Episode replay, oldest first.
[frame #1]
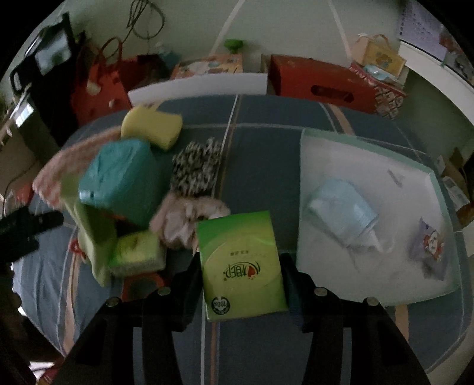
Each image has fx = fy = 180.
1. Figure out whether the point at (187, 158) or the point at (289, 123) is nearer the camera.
the point at (187, 158)
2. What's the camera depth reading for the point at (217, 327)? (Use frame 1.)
14.4cm
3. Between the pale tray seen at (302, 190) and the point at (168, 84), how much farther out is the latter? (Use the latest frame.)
16.3cm
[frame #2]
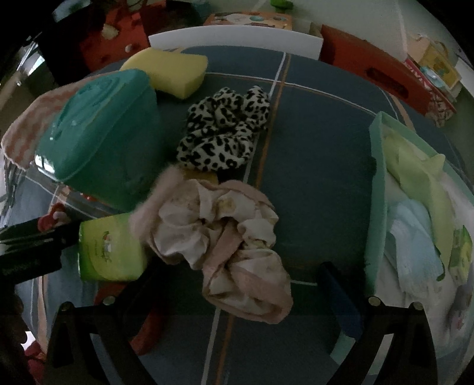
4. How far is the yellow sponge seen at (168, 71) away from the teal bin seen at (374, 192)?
22.2cm
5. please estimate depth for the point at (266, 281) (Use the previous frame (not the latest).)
9.4cm
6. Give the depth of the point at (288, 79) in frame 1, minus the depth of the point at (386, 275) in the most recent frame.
29.5cm
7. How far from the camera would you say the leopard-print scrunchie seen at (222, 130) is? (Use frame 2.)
12.5cm
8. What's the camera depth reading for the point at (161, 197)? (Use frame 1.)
21.0cm
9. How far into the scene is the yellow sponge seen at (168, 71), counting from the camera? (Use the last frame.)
13.4cm
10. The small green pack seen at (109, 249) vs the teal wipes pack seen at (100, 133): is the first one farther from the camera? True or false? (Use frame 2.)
true
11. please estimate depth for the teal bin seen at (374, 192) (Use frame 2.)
11.9cm
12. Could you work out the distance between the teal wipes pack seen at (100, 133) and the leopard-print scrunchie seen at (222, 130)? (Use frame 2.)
8.6cm
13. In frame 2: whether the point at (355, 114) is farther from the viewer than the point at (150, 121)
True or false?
true
